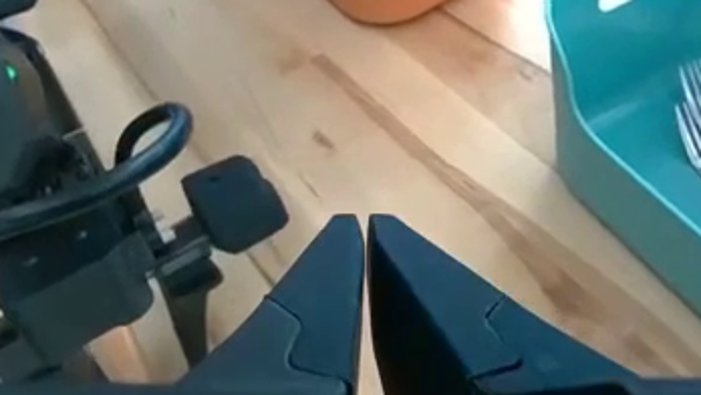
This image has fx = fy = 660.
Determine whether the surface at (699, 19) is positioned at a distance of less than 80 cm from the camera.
Yep.
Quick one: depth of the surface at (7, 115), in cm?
19.9 cm.
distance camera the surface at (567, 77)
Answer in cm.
30.8 cm.
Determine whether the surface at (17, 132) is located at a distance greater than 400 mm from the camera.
Nope.
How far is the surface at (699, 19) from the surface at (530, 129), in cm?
11.7 cm.
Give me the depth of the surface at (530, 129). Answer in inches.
16.5 in.
